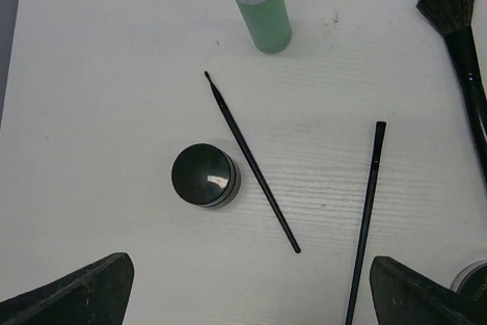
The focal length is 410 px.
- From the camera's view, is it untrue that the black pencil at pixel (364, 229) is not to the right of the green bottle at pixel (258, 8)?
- Yes.
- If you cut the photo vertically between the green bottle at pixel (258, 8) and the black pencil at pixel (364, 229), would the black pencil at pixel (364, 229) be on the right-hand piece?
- Yes.
